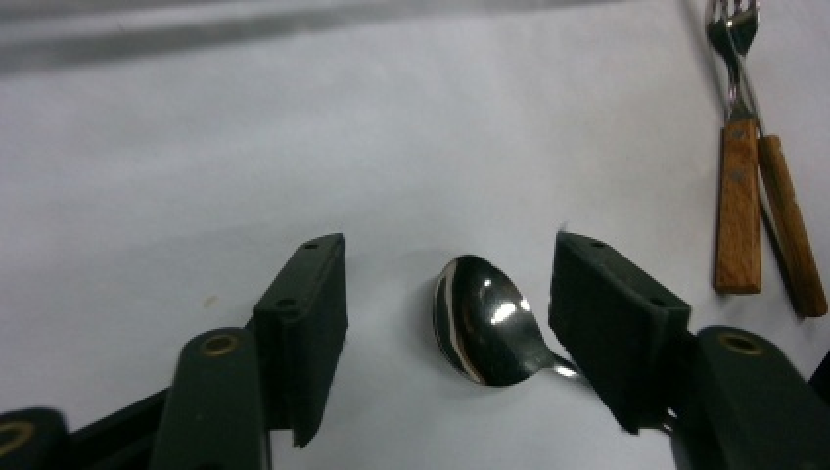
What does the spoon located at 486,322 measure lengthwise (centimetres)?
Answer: 4.0 centimetres
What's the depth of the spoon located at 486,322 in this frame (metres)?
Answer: 0.119 metres
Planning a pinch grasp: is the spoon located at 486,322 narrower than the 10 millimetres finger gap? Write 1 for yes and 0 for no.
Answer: 0
